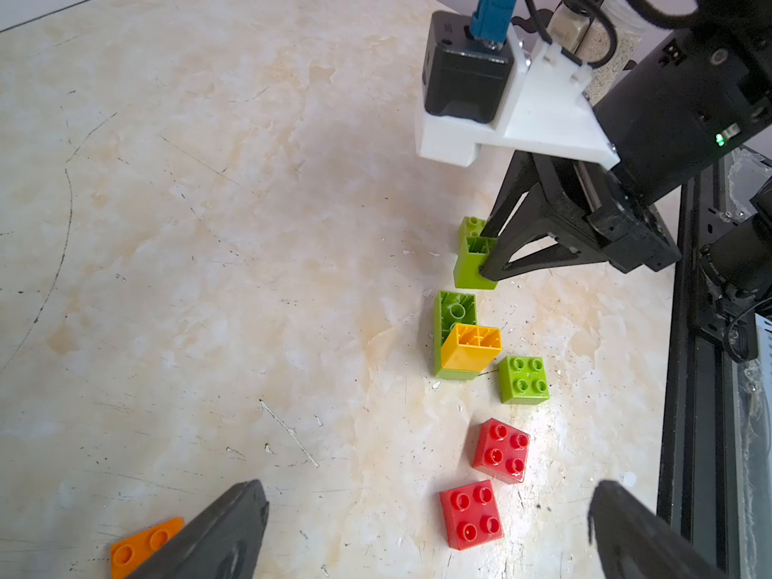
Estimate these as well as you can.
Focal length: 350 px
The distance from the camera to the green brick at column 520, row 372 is 27.8 cm.
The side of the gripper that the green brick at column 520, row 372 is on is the right.
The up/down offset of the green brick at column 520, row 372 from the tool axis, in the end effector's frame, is 8.3 cm down.
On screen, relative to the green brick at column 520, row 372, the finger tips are lower.
